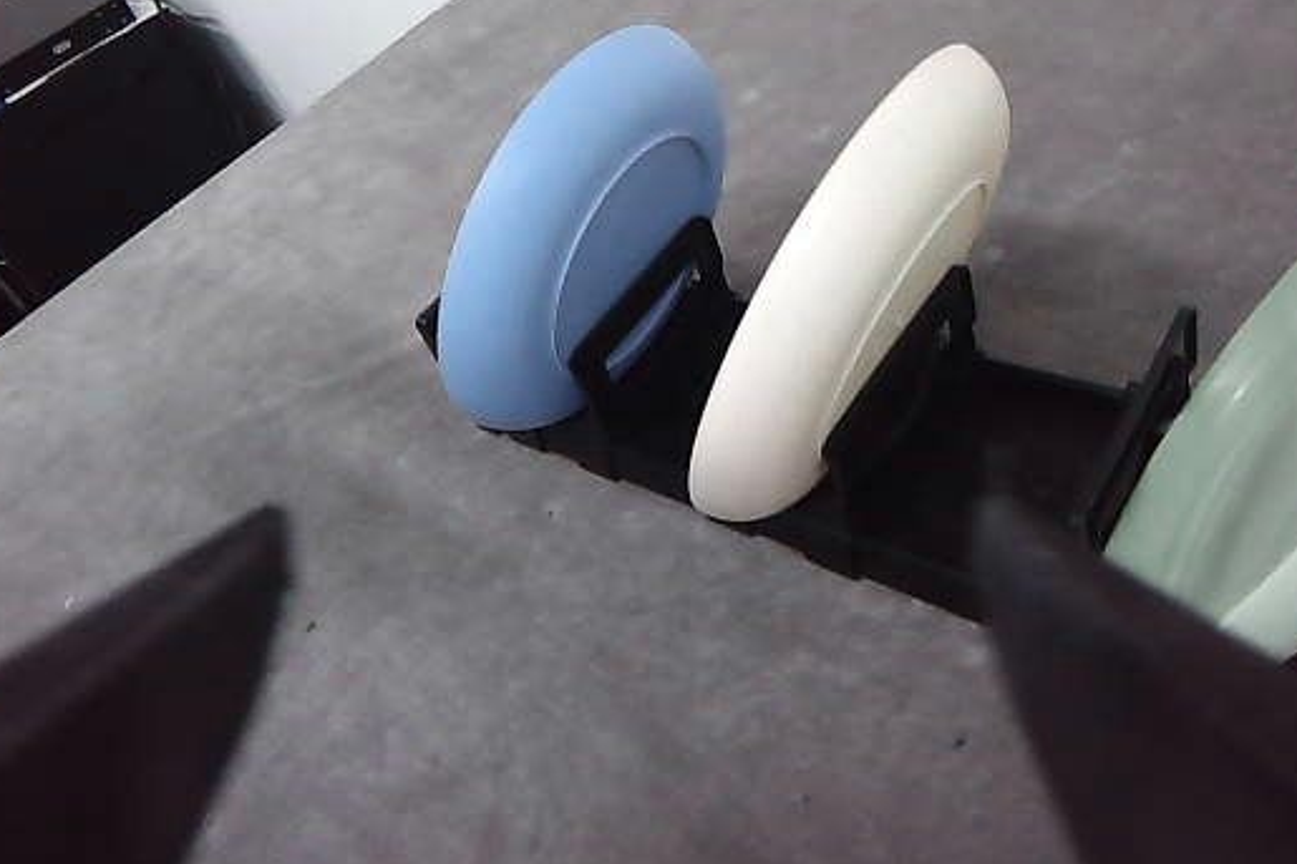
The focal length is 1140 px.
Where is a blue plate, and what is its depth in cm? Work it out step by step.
Position in the image: (613, 157)
Opposite edges: (455, 400), (693, 51)
Size in pixels = √((693 - 455)² + (400 - 51)²) = 422 px
Physical size ≈ 18.3 cm
Depth = focal length · physical size / size in pixels = 1140 · 18.3 / 422 = 49.4 cm
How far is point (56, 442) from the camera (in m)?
0.73
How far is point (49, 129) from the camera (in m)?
1.64
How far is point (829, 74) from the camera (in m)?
0.75
